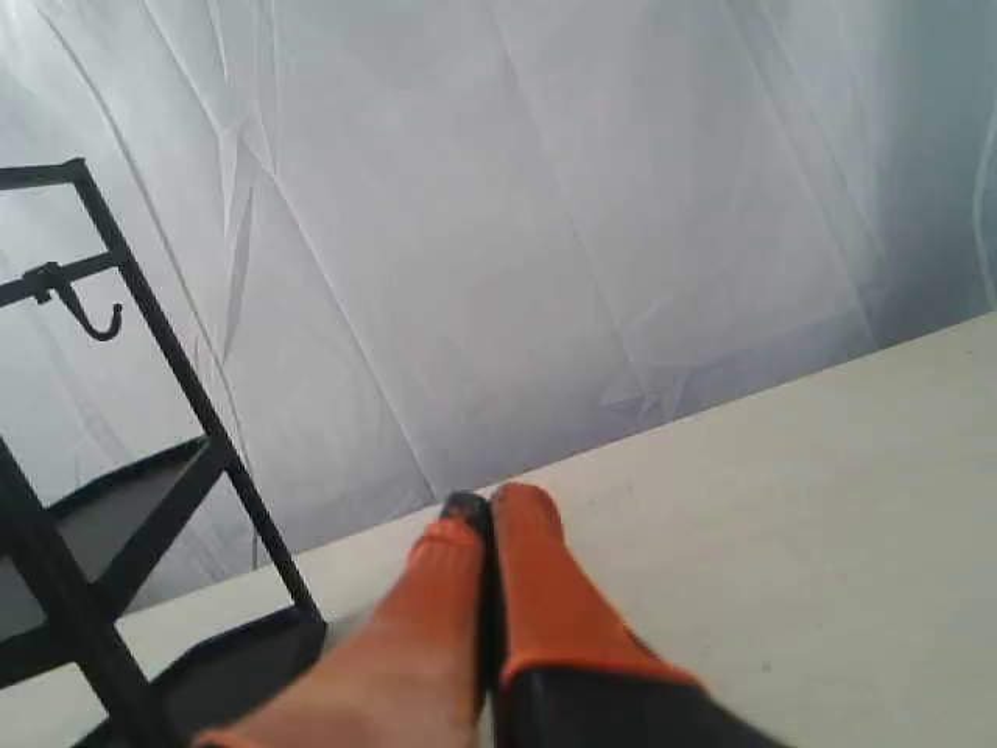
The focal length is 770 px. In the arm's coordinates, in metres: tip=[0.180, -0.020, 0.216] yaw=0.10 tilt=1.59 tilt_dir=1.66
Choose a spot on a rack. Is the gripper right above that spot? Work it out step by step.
Rack: pixel (94, 546)
Spot straight below the gripper: below the picture
Offset right in the picture ≈ -0.260 m
Offset up in the picture ≈ 0.254 m
Picture right, in the arm's axes = (cos(yaw), sin(yaw)) = (cos(0.10), sin(0.10)) = (0.995, 0.100)
Picture up, in the arm's axes = (-sin(yaw), cos(yaw)) = (-0.100, 0.995)
Move = offset right × picture right + offset up × picture up = -0.260 × (0.995, 0.100) + 0.254 × (-0.100, 0.995) = (-0.284, 0.227) m
Goal = tip + move = (0.180, -0.020) + (-0.284, 0.227) = (-0.104, 0.207) m
Distance to move = √((-0.284)² + 0.227²) = 0.364 m
Lined up (within 0.02 m)? 0.364 ≥ 0.02, so no
